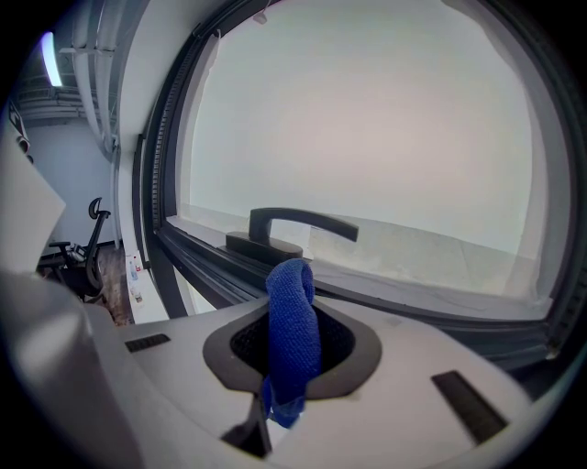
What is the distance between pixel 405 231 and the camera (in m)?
0.11

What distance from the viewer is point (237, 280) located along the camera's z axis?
14.5 centimetres

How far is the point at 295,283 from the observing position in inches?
3.03

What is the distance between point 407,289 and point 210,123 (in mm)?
452

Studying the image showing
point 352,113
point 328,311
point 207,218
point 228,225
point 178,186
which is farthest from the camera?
point 178,186

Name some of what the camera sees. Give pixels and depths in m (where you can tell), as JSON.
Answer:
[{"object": "blue cloth", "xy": [292, 340]}, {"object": "handle", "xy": [308, 218], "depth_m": 0.129}]

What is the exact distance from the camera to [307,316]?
0.212 feet

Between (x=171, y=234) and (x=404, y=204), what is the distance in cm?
44.2

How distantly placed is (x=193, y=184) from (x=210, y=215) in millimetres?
117

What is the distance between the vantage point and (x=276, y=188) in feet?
0.58

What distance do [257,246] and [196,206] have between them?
261mm

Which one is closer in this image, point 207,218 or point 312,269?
point 312,269

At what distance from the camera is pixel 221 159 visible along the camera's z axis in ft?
0.75

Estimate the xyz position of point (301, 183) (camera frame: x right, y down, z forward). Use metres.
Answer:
(0.006, -0.055, 0.159)

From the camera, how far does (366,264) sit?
139mm

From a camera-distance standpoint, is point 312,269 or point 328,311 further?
point 312,269

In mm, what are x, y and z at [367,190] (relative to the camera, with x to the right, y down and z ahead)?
(71, -40, 126)

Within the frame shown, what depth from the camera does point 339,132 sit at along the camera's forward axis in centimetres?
12.7
